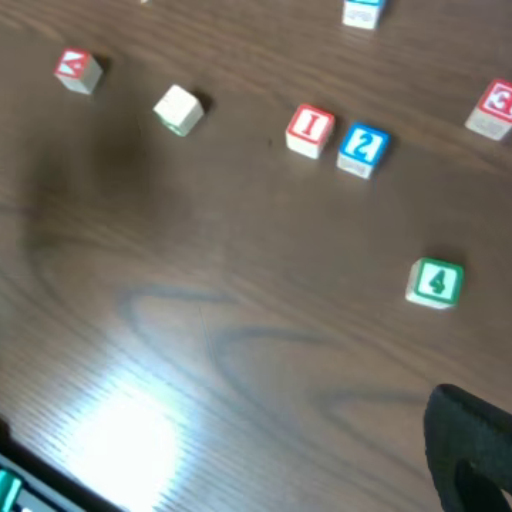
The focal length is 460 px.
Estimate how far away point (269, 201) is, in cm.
41.0
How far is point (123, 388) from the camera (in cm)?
40.7
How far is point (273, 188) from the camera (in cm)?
41.2
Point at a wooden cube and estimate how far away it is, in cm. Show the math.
Location: (78, 71)
Endpoints: (59, 61), (98, 81)
Apparent span = √((98 − 59)² + (81 − 61)²) = 44 px
Real span ≈ 4.2 cm
Distance = focal length × real span ÷ apparent span = 460 × 4.2 ÷ 44 = 43.9 cm
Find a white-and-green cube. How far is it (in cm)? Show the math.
Location: (435, 276)
Endpoints: (429, 306), (440, 261)
Apparent span = √((440 − 429)² + (306 − 261)²) = 46 px
Real span ≈ 3.5 cm
Distance = focal length × real span ÷ apparent span = 460 × 3.5 ÷ 46 = 35.0 cm
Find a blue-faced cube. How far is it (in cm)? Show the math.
Location: (366, 141)
Endpoints: (352, 172), (372, 128)
Apparent span = √((372 − 352)² + (172 − 128)²) = 48 px
Real span ≈ 3.8 cm
Distance = focal length × real span ÷ apparent span = 460 × 3.8 ÷ 48 = 36.4 cm
